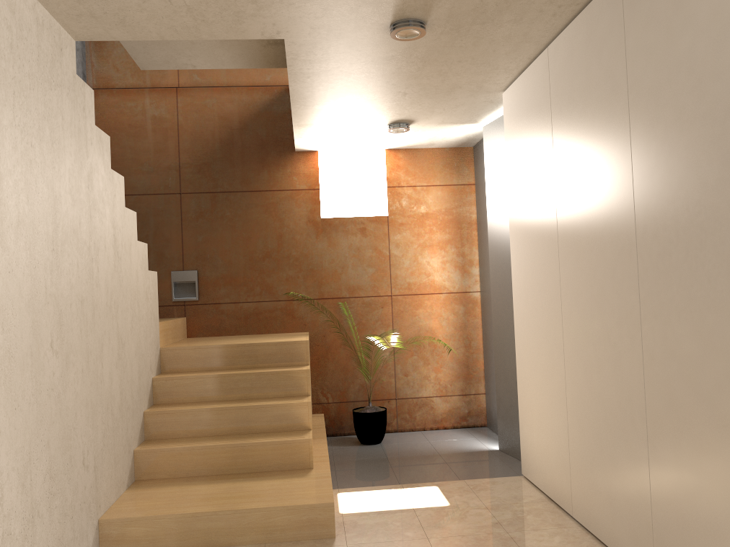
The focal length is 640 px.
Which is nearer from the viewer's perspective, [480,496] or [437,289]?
[480,496]

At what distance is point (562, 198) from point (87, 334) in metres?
2.45

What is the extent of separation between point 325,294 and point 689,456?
3.72 meters

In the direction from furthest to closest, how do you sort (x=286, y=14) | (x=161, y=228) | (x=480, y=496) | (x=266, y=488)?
(x=161, y=228) → (x=480, y=496) → (x=266, y=488) → (x=286, y=14)

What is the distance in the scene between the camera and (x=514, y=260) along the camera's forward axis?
13.4ft

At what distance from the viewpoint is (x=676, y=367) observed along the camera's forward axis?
2316 millimetres

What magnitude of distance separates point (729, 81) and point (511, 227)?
2.17 m

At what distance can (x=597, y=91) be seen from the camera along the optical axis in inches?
112

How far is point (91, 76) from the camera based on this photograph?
18.5ft

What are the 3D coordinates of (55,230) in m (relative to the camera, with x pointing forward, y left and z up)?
(2.73, 1.32, 0.18)

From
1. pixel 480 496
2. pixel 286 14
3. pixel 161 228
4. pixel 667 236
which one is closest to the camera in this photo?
pixel 667 236

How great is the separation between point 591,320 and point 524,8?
1.48m

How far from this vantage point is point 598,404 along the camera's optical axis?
9.72 ft

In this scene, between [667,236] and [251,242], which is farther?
[251,242]

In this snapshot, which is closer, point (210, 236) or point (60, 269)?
point (60, 269)

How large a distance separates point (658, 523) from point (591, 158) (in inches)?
61.7

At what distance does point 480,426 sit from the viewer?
572 cm

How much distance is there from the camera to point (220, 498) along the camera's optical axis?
11.0ft

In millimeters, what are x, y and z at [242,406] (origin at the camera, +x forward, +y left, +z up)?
(4073, 783, -850)

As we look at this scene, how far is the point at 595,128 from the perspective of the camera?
2.88 metres

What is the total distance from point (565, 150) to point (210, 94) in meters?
3.49

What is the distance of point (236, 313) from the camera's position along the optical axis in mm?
5567

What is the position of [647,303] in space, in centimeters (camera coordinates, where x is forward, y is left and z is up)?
(250, -110, -12)
